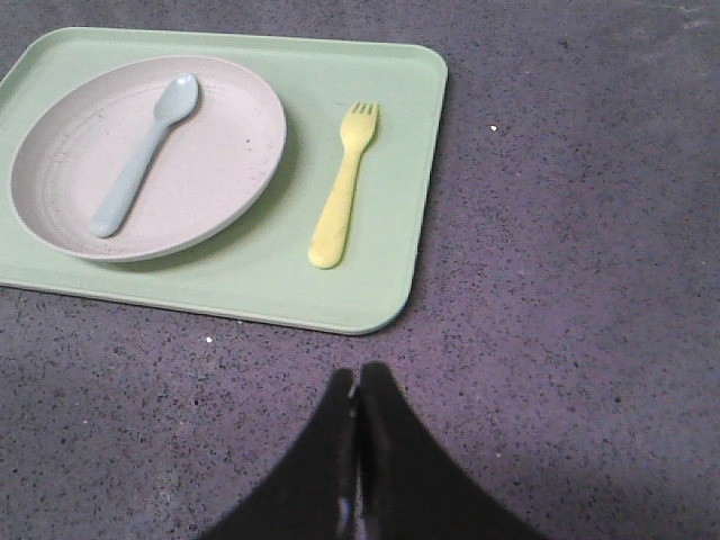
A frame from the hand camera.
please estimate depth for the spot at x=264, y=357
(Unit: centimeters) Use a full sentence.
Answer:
Along the camera's viewing axis, the spot at x=264, y=357 is 33.3 centimeters out.
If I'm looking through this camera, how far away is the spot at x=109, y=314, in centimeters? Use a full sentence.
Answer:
The camera sees the spot at x=109, y=314 at a depth of 35.7 centimeters.
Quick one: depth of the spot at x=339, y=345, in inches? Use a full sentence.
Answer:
Relative to the camera, the spot at x=339, y=345 sits at a depth of 13.1 inches.
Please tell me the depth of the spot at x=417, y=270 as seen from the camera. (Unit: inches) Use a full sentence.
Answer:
From the lens, the spot at x=417, y=270 is about 14.1 inches away.
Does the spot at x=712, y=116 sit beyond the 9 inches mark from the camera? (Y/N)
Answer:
Y
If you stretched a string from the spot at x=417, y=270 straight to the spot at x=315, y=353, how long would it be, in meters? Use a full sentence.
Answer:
The Euclidean distance from the spot at x=417, y=270 to the spot at x=315, y=353 measures 0.085 meters.
